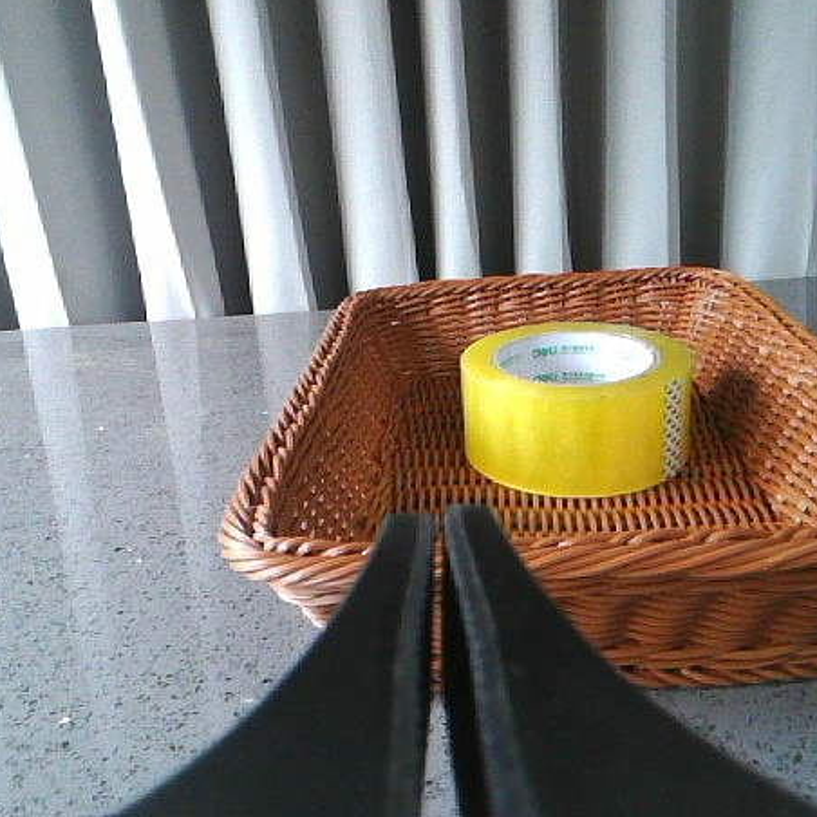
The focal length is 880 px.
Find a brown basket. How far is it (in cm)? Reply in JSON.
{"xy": [814, 508], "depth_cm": 35.2}
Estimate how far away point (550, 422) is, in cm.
39.0
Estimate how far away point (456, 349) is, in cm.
56.1
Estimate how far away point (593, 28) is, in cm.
73.5
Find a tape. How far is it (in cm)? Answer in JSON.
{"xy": [577, 409], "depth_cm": 38.5}
